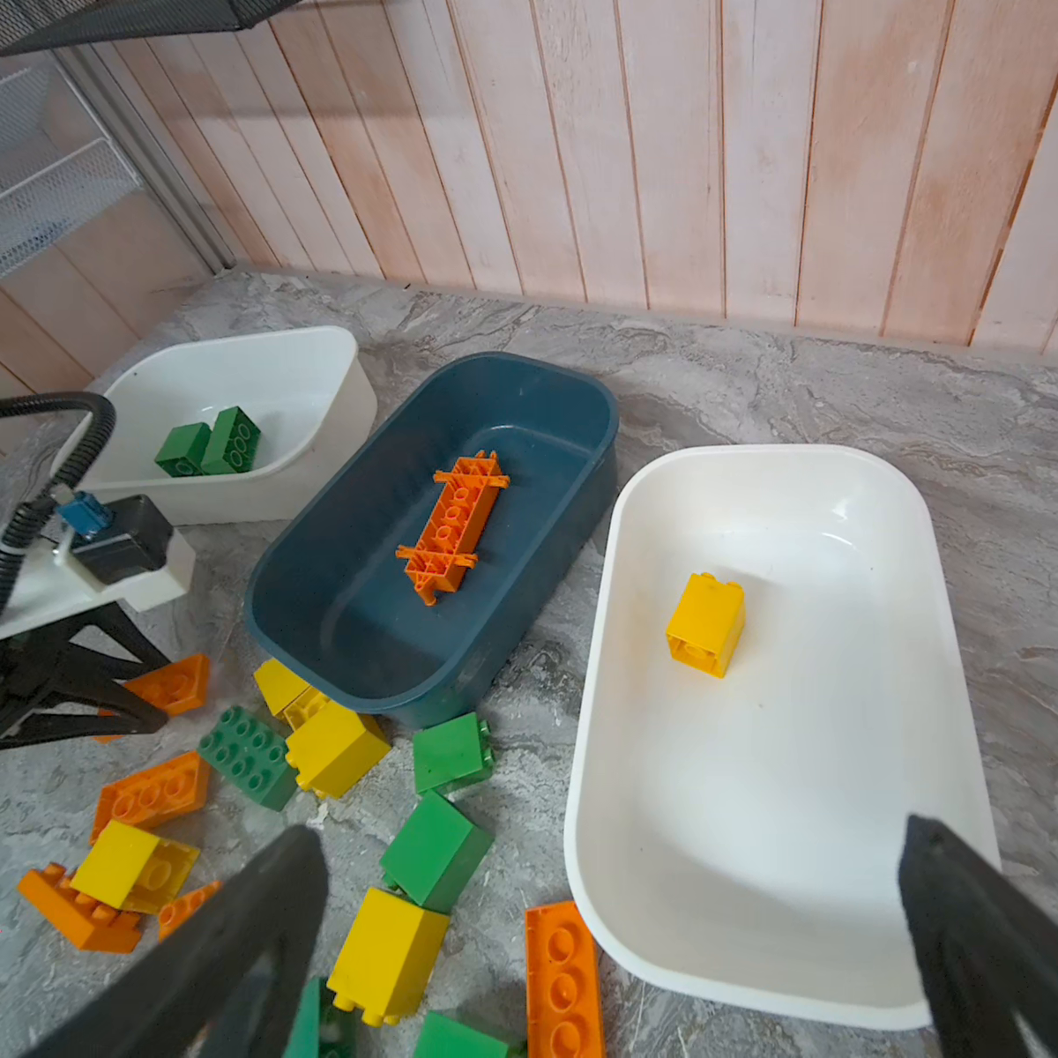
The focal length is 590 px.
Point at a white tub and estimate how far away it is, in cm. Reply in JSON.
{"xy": [749, 784], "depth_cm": 30.3}
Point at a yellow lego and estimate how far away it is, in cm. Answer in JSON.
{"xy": [391, 949], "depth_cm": 26.6}
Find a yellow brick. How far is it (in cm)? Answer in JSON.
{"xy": [132, 872], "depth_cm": 31.0}
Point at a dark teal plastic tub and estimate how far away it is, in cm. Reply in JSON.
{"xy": [403, 659], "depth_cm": 38.5}
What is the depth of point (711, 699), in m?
0.330
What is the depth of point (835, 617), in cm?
34.2
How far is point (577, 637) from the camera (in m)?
0.372
